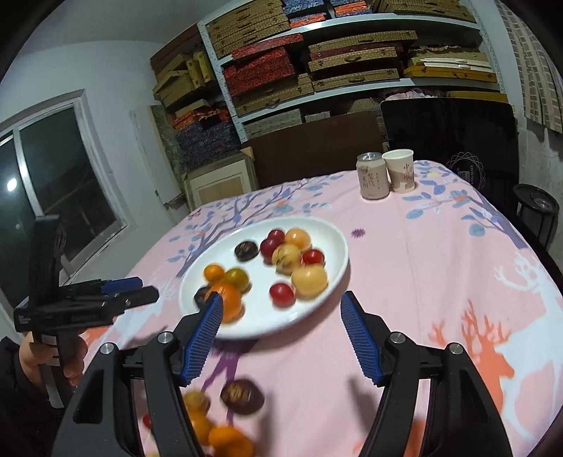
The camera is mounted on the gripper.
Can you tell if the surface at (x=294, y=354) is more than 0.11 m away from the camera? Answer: Yes
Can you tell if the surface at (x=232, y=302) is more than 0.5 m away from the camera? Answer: No
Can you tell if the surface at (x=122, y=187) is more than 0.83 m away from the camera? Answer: Yes
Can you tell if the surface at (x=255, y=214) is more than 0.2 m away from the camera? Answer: Yes
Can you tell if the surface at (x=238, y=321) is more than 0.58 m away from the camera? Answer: No
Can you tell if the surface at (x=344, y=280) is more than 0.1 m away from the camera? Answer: Yes
